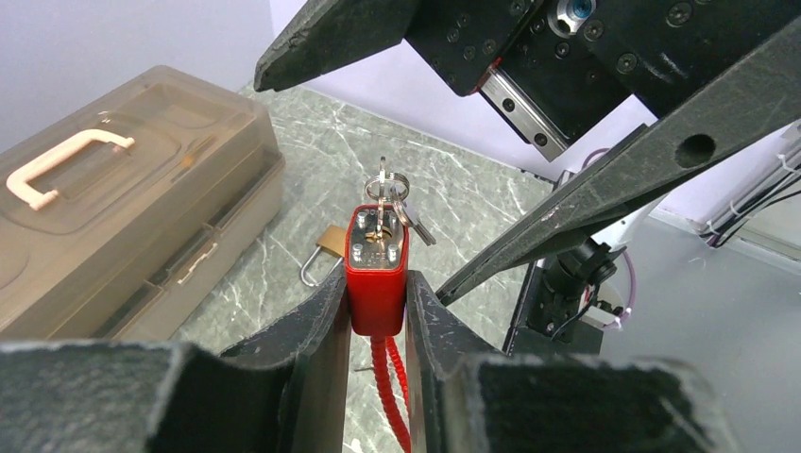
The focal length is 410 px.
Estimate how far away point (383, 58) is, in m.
0.848
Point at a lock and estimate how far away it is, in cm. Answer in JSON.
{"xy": [376, 255], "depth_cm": 11.8}
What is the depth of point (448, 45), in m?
0.168
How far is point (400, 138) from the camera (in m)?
0.861
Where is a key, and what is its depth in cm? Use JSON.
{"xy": [407, 214], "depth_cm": 12.8}
